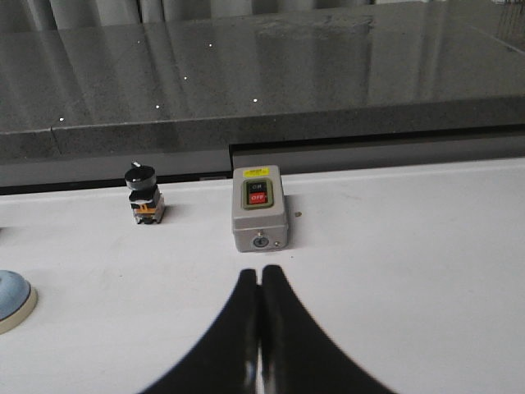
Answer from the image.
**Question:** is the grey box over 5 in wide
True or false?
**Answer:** False

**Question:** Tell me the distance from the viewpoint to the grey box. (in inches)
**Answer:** The grey box sits about 16.3 in away.

